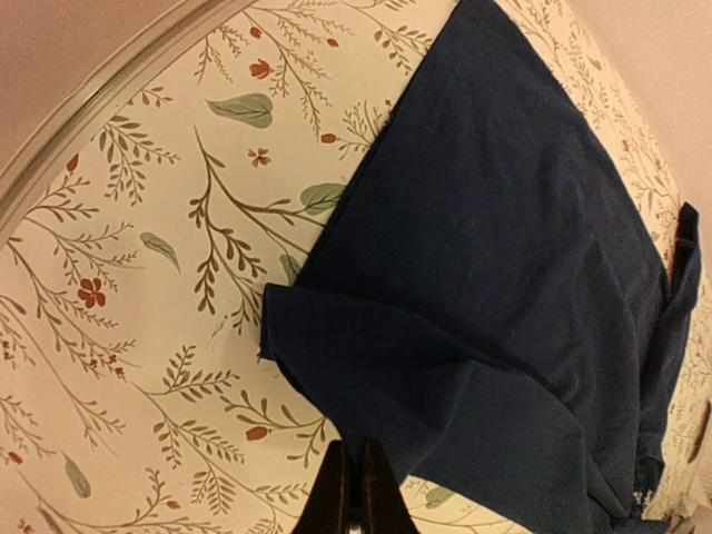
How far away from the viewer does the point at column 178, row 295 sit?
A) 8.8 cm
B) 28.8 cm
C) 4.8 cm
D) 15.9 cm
D
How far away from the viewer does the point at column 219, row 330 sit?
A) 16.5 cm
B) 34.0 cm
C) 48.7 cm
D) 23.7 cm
A
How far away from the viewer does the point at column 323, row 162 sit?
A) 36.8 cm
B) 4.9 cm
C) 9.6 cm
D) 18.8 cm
D
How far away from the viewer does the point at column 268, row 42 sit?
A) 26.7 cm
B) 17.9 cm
B
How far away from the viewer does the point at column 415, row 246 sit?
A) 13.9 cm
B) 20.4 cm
B
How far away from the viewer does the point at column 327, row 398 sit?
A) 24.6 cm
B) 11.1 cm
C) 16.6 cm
C
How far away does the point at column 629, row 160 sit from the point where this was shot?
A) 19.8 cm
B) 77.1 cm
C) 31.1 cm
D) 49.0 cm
C
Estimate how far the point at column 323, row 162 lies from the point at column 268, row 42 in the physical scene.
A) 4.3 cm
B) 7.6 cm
B
